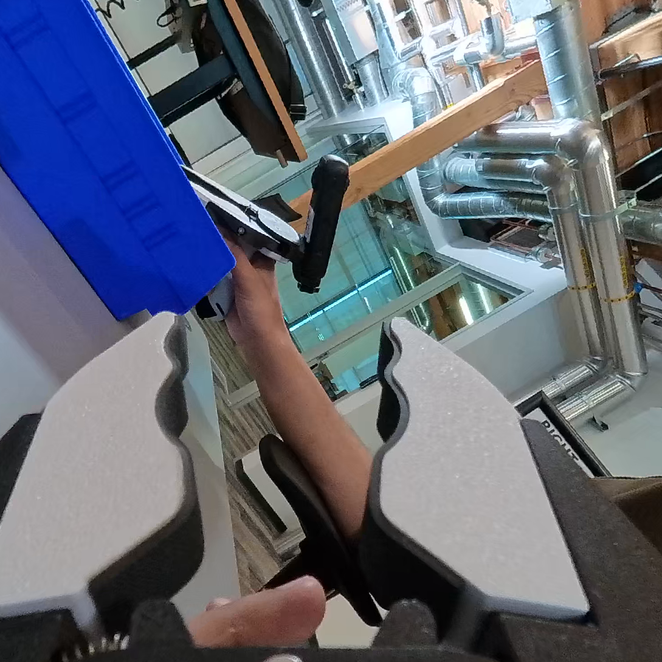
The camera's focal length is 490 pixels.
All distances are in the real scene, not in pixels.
Question: Find the distance between the spot at pixel (537, 290) and the spot at pixel (73, 9). No need to be exact.
Answer: about 12 ft

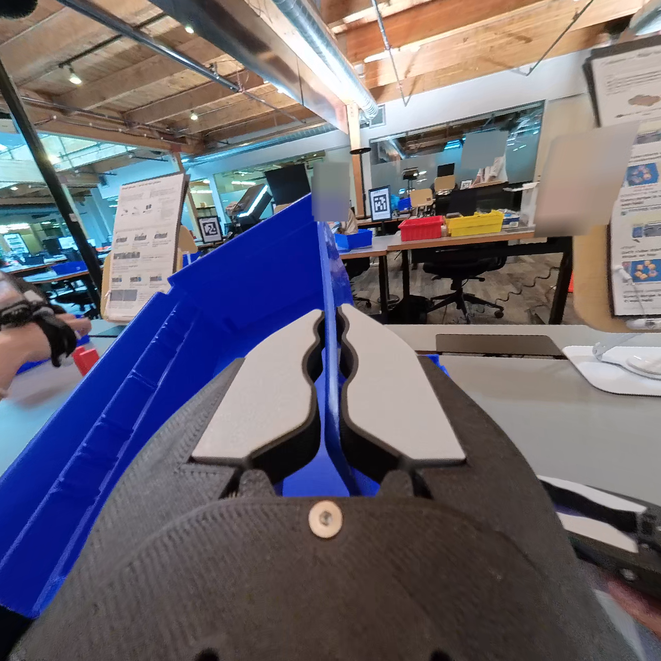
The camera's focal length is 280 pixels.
Question: Find the distance between the spot at pixel (508, 33) and the spot at pixel (197, 55). No need to be exact.
Answer: about 16 ft

